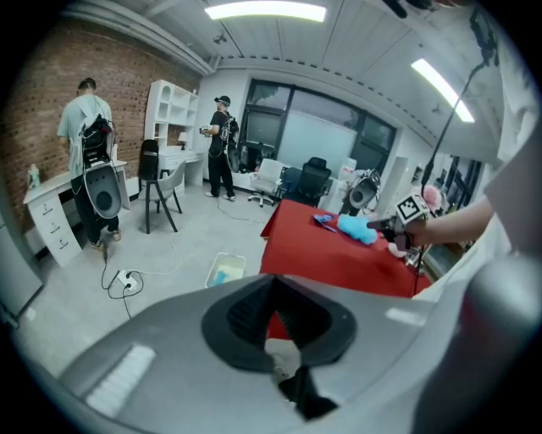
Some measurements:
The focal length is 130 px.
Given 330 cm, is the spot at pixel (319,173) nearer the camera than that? yep
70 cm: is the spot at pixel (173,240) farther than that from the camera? yep
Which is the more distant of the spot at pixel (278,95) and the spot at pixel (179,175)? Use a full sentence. Given the spot at pixel (278,95) and the spot at pixel (179,175), the farther one from the lens is the spot at pixel (278,95).
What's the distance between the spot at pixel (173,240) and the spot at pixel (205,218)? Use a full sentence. The estimated distance from the spot at pixel (205,218) to the spot at pixel (173,240) is 57 cm.
